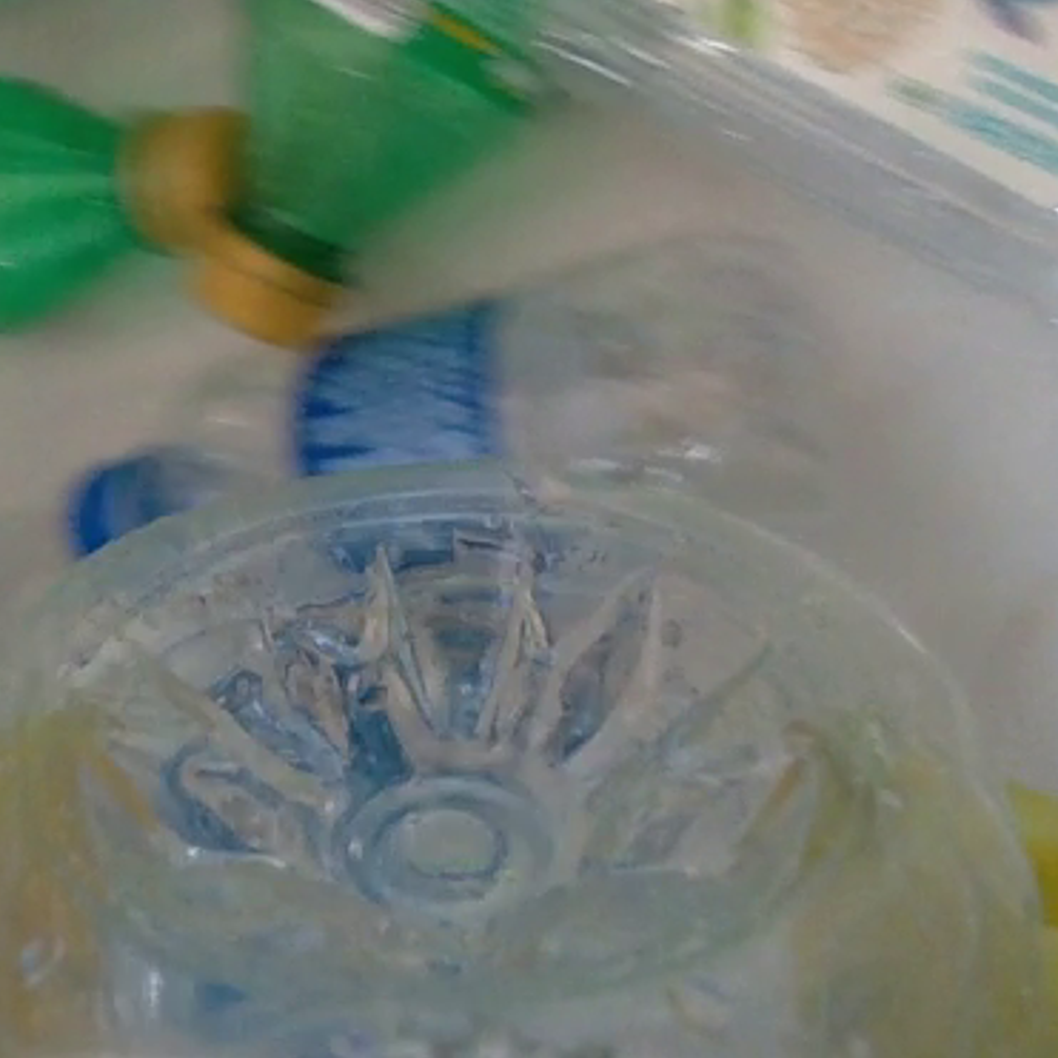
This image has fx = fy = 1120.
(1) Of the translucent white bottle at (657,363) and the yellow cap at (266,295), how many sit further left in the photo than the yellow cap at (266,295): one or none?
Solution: None
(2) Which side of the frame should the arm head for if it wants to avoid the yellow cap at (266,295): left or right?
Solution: Right
